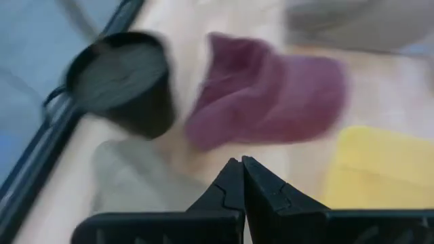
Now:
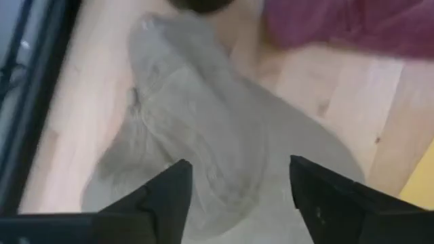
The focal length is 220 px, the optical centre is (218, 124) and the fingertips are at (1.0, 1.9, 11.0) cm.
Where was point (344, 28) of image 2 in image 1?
[239, 129]
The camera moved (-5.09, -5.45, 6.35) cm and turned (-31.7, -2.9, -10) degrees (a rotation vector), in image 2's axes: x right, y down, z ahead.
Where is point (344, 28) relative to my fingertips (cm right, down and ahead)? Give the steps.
In image 1: (239, 129)
Lens distortion: small
Without the rotation = (239, 129) rotated by (31.7, 2.9, 10) degrees = (265, 1)
Parallax in x = 265 - 344 = -79 px
Pixels from centre = 265 - 218 = 47 px
Depth = (focal length × move right - pixels from centre × move ahead) / parallax = (220 × (-5.09) - 47 × 6.35) / (-79) = (-1119.8 - 298.45) / (-79) = -1418.25 / (-79) = 18.0 cm
Right of the camera ≈ 10.4 cm
Down from the camera ≈ -8.0 cm
Offset = (right, down, depth) - fingertips = (10.4, -8.0, 18.0) - (1.0, 1.9, 11.0) = (9.4, -9.9, 7.0) cm
Between the fingers? no
